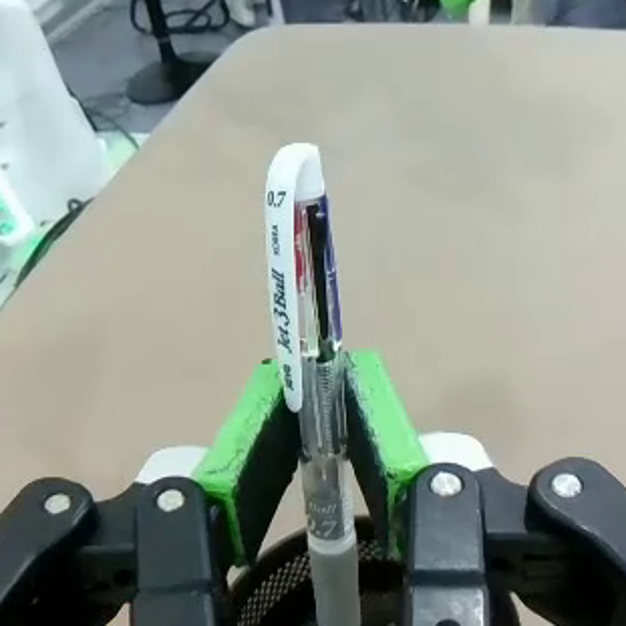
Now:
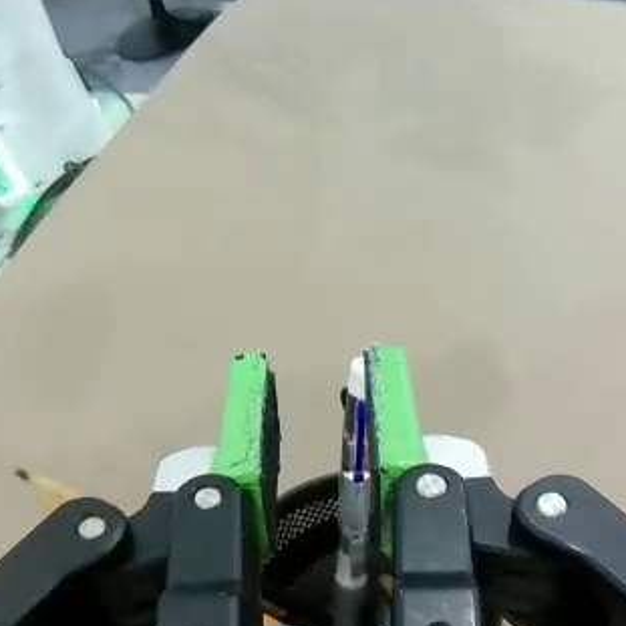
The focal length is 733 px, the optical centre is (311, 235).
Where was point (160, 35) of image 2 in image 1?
[169, 78]
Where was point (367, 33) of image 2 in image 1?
[373, 67]
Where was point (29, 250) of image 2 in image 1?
[29, 287]
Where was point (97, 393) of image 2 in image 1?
[95, 432]
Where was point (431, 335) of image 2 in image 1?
[440, 371]
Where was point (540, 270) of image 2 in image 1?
[552, 303]
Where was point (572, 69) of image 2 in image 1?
[581, 99]
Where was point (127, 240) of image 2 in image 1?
[129, 277]
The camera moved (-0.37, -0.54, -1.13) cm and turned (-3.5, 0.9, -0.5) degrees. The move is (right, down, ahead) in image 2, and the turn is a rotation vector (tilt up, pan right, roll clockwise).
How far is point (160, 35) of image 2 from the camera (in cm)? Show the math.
Match in image 1: (169, 78)
Lens distortion: too large to triangulate
Depth ~ 256.3 cm
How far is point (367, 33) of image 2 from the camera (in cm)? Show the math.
Match in image 1: (373, 67)
Lens distortion: too large to triangulate
Depth ~ 60.1 cm
